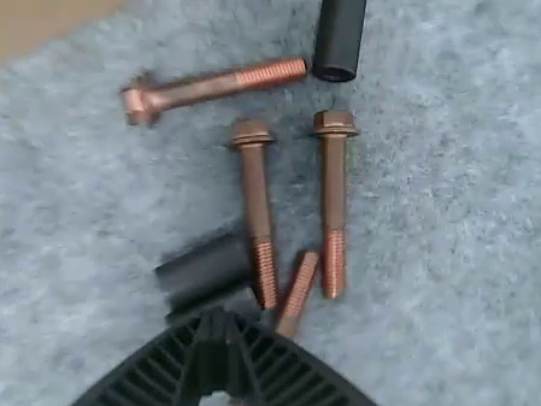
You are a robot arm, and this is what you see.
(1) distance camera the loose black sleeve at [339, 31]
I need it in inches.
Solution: About 9 in.
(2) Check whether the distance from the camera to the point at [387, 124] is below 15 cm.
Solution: No.
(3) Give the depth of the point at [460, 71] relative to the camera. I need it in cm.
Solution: About 24 cm.
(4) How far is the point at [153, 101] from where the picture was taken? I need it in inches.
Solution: About 8 in.
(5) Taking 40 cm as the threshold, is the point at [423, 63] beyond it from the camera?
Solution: No.
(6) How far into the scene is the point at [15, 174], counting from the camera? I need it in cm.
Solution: About 21 cm.
